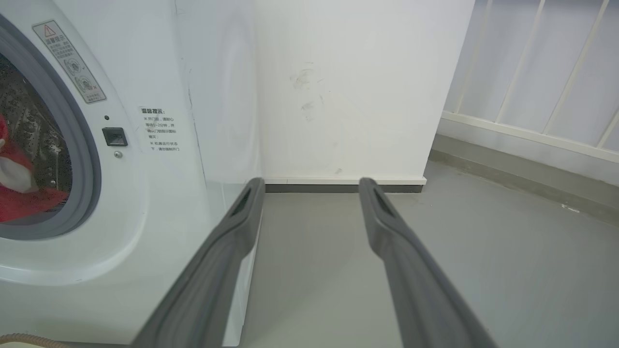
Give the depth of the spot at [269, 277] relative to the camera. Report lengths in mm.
664 mm.

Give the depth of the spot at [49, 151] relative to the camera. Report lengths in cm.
28.8 cm.

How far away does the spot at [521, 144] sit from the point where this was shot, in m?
1.264 m.

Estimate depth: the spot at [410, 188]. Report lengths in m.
1.039 m.

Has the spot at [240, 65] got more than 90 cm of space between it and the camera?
No.

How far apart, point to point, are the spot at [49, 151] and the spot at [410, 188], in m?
1.081 m.

